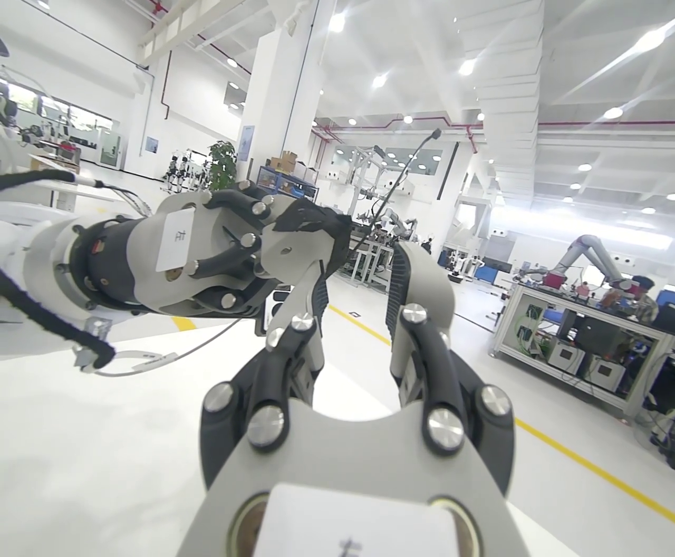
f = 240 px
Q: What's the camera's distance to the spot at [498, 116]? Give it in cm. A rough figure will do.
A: 440cm
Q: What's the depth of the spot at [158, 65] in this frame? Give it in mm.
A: 5596mm
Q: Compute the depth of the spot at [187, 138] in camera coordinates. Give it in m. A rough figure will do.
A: 6.11m
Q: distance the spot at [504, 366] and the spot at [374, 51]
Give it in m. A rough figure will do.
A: 5.82m
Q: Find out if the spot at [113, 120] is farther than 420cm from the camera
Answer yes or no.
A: yes
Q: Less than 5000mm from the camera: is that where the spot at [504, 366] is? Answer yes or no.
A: yes
